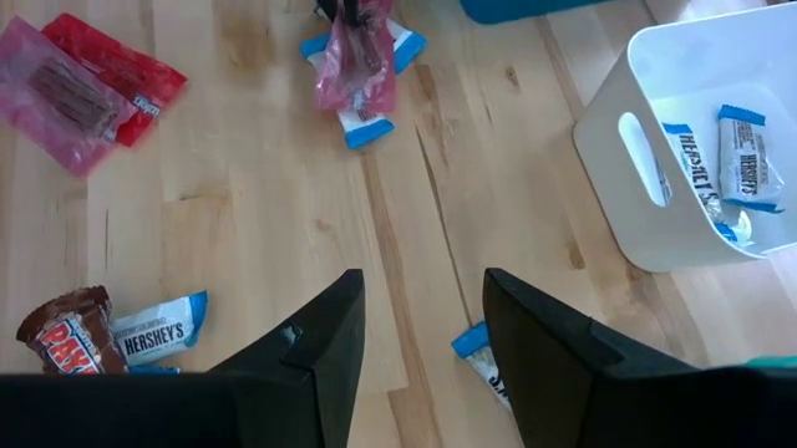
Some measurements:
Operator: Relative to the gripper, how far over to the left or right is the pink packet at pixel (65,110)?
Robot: Close to 9 in to the left.
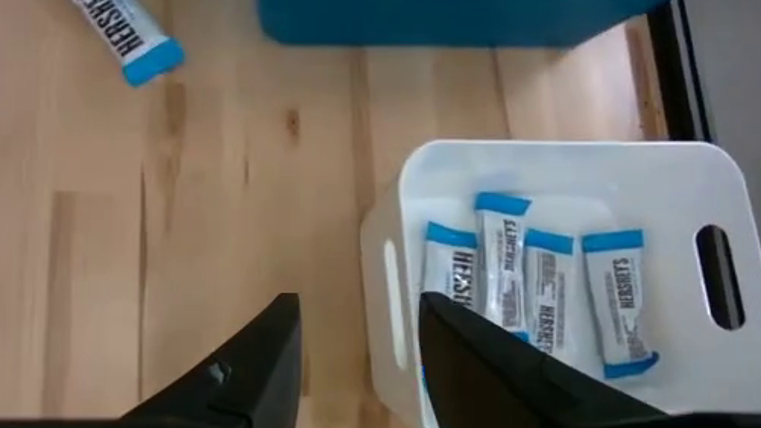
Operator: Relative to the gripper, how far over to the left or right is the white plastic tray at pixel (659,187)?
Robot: Close to 7 in to the right.
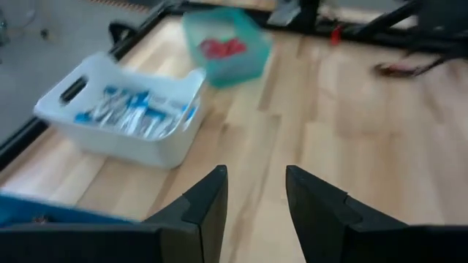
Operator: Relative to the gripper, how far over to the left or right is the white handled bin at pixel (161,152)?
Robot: Close to 4 in to the left.
